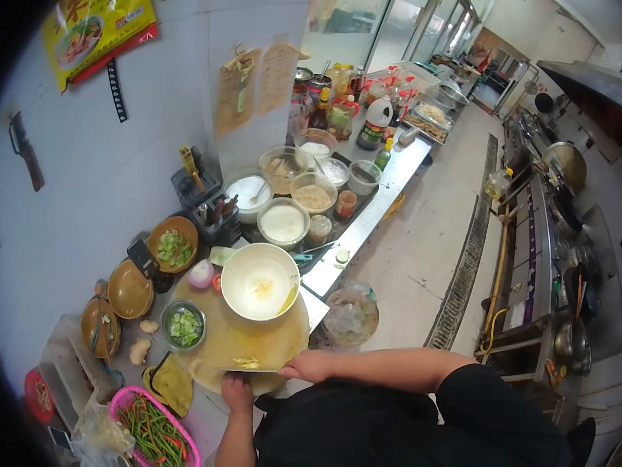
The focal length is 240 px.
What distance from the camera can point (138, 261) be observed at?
0.580 meters

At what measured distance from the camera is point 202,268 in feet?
2.084

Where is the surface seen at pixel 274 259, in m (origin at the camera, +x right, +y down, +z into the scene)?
(-0.102, 0.072, 0.662)

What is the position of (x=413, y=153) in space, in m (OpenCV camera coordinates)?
(0.560, -0.450, 1.189)

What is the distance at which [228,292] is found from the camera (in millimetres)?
598

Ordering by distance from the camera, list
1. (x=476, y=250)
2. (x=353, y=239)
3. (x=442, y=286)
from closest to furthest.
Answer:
(x=353, y=239), (x=442, y=286), (x=476, y=250)

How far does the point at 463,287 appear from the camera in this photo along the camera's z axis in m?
1.676

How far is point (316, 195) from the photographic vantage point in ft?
2.768

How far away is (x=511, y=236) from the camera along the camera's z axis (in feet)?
6.491

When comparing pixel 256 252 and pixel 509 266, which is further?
pixel 509 266

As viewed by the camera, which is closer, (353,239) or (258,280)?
(258,280)

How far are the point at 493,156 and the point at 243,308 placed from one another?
4.230m

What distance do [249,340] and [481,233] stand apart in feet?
7.970

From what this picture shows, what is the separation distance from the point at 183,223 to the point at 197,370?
0.459 m

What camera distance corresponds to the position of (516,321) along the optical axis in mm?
1040

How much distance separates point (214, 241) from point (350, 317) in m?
0.863

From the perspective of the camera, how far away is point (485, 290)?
167.6 cm

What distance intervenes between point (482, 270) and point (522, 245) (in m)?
0.474

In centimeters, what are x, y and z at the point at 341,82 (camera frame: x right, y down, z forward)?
(13.2, -77.2, 104.3)

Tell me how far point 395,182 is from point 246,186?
0.649m

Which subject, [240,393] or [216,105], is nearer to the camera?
[240,393]

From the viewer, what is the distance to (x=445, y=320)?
1.512 m

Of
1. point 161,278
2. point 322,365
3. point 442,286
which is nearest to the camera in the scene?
point 322,365
